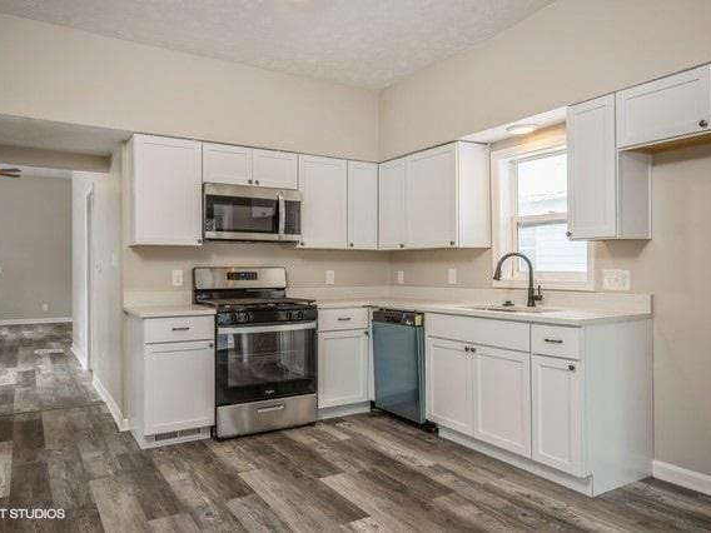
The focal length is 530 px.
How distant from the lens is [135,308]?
3754 millimetres

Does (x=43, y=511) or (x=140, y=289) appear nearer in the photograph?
(x=43, y=511)

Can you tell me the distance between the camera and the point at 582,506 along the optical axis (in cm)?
258

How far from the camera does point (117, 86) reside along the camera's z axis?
144 inches

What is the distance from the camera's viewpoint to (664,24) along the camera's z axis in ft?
8.81

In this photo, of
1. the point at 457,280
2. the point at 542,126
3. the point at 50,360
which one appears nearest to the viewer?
the point at 542,126

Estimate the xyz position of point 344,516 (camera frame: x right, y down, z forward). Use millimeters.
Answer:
(-50, 1182, 2490)

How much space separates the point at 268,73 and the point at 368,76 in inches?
33.3

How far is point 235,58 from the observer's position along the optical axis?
159 inches

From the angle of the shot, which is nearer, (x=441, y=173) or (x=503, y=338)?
(x=503, y=338)

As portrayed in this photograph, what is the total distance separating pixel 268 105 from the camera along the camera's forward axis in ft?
14.1

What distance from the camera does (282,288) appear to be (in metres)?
4.42

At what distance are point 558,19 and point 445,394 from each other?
2.48 metres

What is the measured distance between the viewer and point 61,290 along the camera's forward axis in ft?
33.4

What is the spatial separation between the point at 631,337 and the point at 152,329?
2.87m

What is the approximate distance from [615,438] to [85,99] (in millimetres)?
3859

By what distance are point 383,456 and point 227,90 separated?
2927 mm

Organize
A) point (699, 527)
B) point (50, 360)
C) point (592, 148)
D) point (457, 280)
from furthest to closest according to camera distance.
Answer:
1. point (50, 360)
2. point (457, 280)
3. point (592, 148)
4. point (699, 527)

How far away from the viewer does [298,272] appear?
461 centimetres

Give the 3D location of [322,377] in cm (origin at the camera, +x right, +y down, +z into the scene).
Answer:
(-25, 85, 403)

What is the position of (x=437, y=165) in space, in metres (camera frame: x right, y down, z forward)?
(0.64, -0.79, 4.12)

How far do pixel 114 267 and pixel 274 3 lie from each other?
7.94 feet
